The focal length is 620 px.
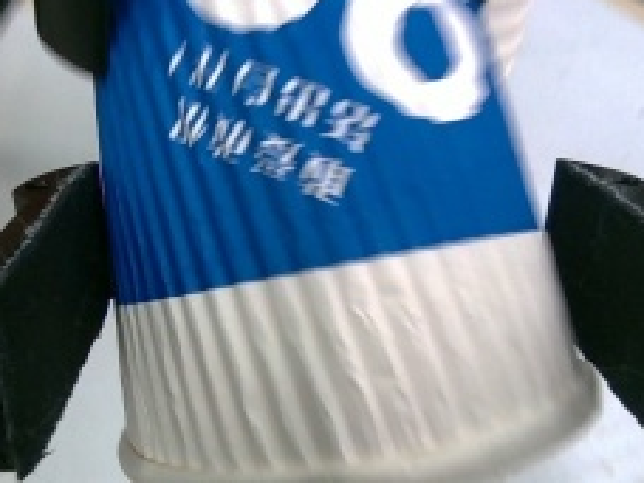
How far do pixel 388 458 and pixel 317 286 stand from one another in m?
0.022

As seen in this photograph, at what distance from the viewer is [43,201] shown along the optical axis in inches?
3.38

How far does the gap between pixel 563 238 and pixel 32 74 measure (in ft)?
1.297

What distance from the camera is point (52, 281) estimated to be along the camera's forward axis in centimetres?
8.3

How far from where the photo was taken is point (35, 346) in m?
0.078

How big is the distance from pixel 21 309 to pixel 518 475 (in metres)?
0.199

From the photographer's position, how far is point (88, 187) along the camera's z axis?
3.77 inches

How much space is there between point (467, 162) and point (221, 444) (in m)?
0.048

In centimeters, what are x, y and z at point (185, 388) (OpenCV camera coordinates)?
(-1.8, 2.0, 8.1)

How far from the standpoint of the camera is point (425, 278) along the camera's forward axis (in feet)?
0.255

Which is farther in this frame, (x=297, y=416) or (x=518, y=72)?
(x=518, y=72)

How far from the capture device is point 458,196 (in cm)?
8.1

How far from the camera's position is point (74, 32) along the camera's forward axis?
3.44 inches

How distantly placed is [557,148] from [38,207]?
34.5 centimetres

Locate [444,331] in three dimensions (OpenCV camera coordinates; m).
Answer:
(0.015, 0.011, 0.078)

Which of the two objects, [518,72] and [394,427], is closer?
[394,427]

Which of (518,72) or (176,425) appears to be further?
(518,72)

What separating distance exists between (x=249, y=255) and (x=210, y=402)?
0.065ft

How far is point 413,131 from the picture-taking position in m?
0.079

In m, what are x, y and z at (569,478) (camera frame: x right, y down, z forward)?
(0.087, 0.084, 0.225)

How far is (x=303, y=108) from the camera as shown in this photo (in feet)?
0.251
